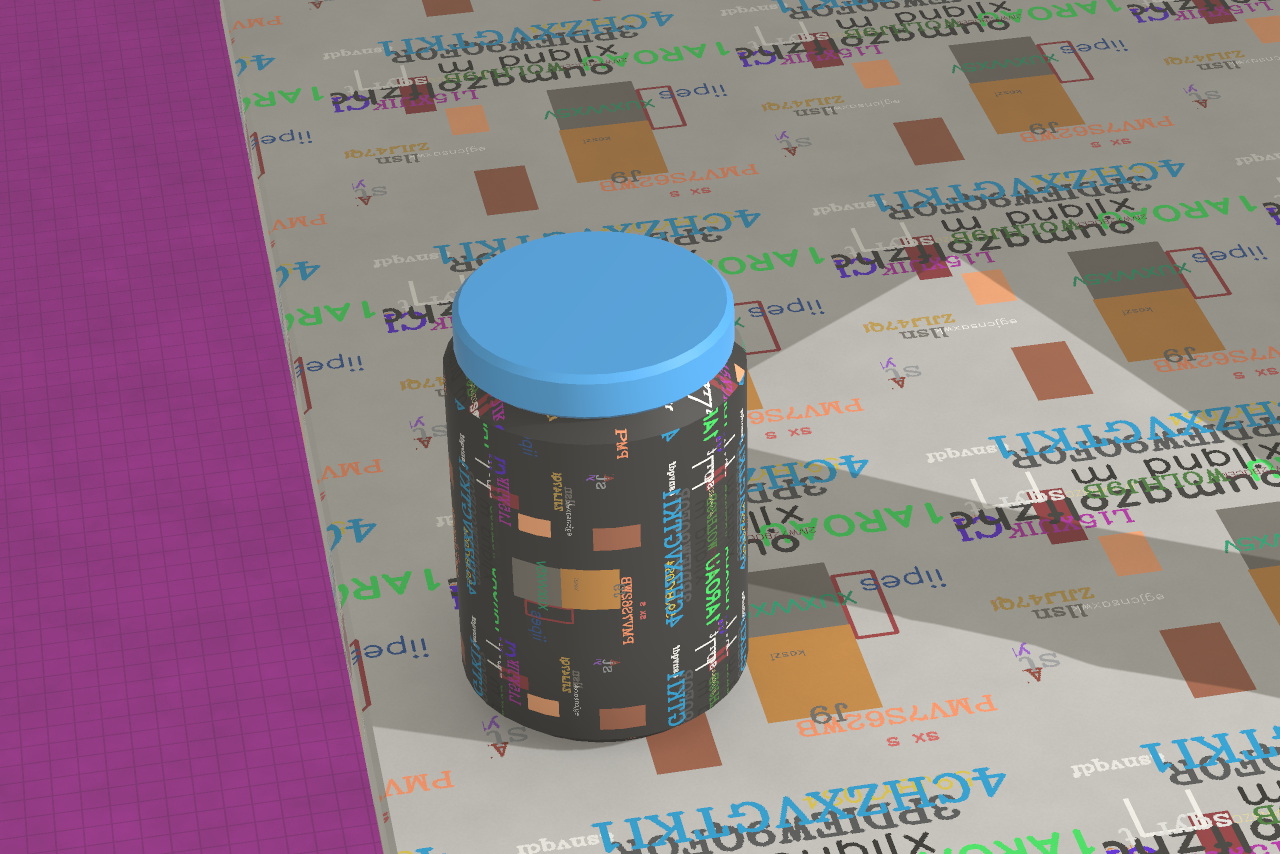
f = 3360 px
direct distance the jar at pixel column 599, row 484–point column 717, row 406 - 4 cm.
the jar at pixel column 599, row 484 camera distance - 95 cm.
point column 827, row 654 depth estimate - 105 cm.
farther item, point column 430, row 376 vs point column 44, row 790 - Point column 44, row 790.
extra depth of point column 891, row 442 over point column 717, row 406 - 18 cm.
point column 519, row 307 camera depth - 97 cm.
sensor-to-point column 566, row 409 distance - 94 cm.
